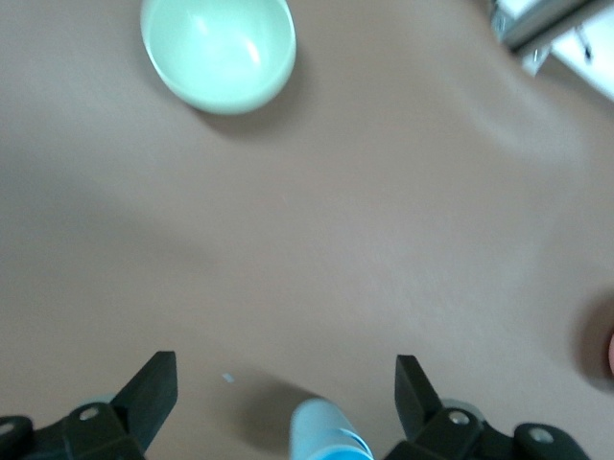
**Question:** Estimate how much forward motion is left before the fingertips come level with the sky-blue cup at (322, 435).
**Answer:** Around 14.7 cm forward.

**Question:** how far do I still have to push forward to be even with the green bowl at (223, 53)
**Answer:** The green bowl is 23.6 cm ahead.

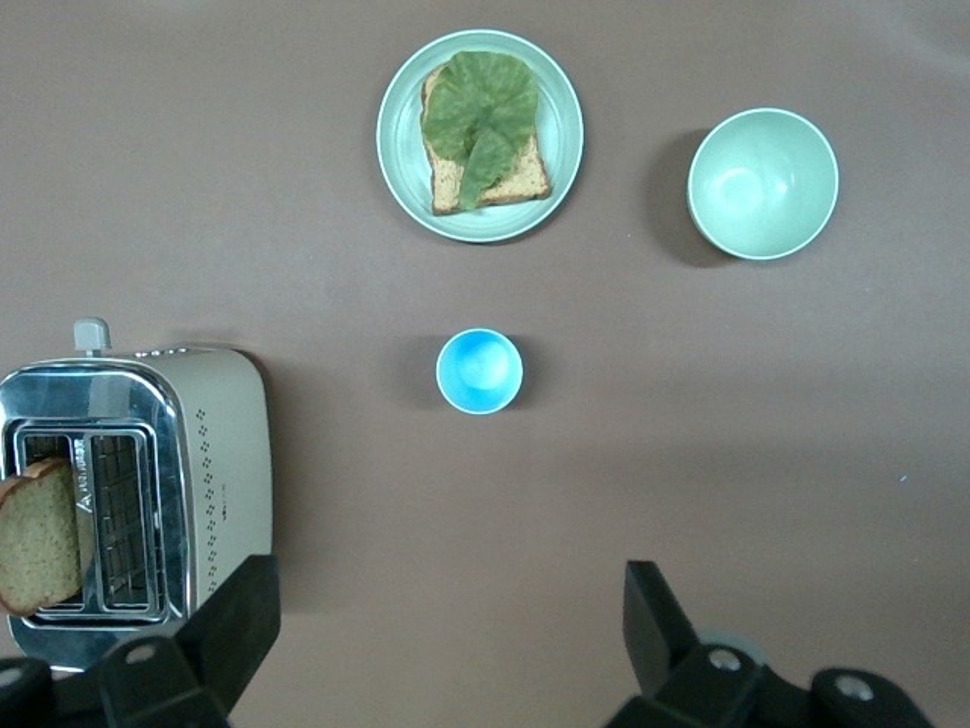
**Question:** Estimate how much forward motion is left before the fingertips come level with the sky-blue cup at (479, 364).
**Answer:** Around 43.8 cm forward.

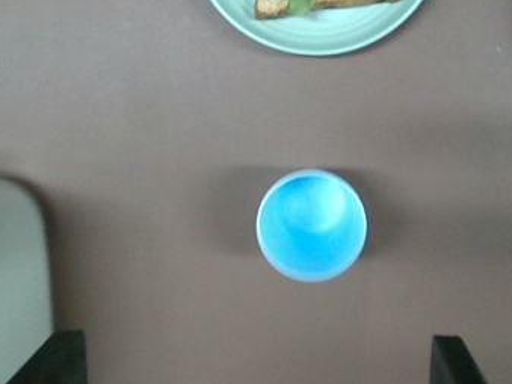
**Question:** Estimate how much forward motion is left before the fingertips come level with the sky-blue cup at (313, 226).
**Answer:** Around 32.1 cm forward.

